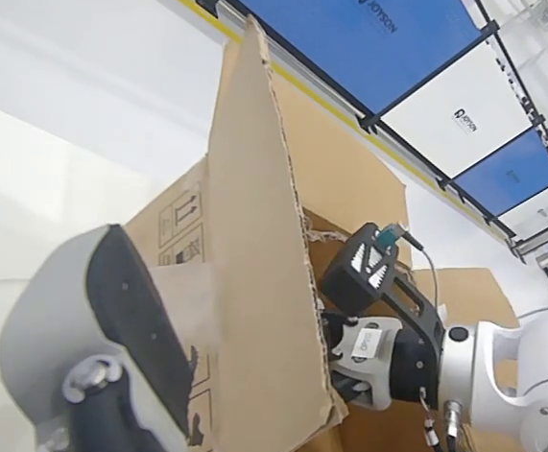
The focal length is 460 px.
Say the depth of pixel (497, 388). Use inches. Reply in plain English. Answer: From where the picture was taken, pixel (497, 388) is about 11.2 inches away.
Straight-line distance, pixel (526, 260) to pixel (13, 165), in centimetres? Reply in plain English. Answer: Pixel (13, 165) lies at a distance from pixel (526, 260) of about 595.9 centimetres.
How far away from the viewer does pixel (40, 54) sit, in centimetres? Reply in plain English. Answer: The distance from the camera to pixel (40, 54) is 145.0 centimetres.
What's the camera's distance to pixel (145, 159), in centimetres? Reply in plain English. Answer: The distance from the camera to pixel (145, 159) is 154.1 centimetres.
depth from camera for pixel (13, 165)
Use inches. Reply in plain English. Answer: The distance from the camera to pixel (13, 165) is 17.3 inches.
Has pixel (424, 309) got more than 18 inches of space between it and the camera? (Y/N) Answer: N
